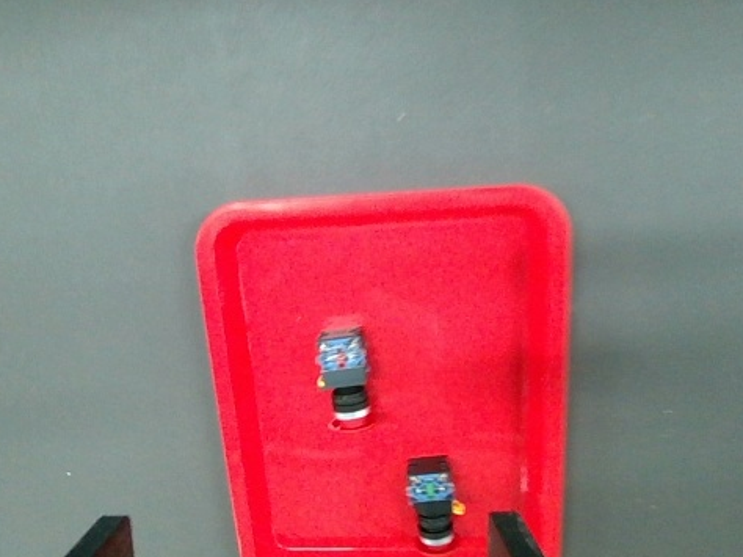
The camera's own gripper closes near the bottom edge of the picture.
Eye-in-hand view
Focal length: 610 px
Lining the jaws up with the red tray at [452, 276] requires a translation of 8.4 centimeters right and 7.1 centimeters up.
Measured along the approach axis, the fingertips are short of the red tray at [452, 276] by 29.3 centimeters.
